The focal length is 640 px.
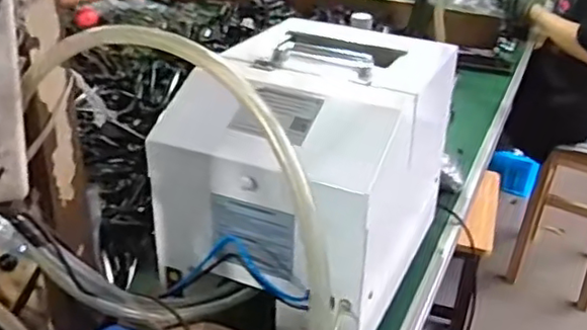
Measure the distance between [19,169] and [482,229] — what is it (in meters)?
1.036

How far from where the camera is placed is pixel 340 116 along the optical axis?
1.968 feet

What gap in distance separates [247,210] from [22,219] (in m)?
0.201

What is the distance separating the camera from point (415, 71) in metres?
0.682

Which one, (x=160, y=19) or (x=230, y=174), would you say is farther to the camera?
(x=160, y=19)

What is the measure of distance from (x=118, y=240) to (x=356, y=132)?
1.265 feet

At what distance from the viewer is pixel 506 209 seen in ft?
7.535

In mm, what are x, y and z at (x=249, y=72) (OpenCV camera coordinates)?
(-44, -96, 664)

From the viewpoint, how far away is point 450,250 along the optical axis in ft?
2.773

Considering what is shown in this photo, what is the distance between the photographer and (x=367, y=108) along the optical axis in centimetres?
60.1

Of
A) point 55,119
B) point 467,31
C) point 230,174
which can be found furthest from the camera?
point 467,31

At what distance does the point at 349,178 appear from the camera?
563 millimetres

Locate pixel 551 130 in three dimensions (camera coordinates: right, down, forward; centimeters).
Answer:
(68.9, -9.3, 165.4)

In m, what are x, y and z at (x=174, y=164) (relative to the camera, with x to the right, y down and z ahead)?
(-0.112, -0.001, 0.623)

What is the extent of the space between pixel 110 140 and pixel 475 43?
0.929 metres

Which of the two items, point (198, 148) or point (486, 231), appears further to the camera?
point (486, 231)

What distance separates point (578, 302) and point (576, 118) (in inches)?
21.81

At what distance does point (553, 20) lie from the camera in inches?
63.81

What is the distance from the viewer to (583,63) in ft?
5.074

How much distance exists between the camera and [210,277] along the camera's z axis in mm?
692

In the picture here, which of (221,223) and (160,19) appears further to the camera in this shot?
(160,19)

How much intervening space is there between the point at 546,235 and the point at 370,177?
5.088 ft

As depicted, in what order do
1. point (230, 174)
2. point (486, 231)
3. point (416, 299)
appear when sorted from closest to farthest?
point (230, 174) → point (416, 299) → point (486, 231)
